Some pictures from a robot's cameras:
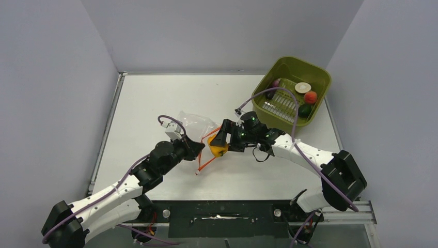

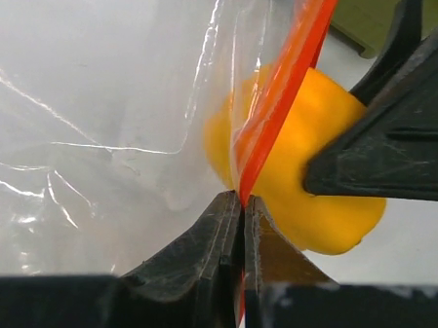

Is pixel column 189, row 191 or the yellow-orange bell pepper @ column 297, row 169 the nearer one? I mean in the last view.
yellow-orange bell pepper @ column 297, row 169
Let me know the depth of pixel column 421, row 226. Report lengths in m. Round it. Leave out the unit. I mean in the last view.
0.48
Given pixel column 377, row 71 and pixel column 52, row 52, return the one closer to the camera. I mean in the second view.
pixel column 377, row 71
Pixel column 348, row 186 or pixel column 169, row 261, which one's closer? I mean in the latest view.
pixel column 169, row 261
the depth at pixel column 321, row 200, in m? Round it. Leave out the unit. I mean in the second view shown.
0.17
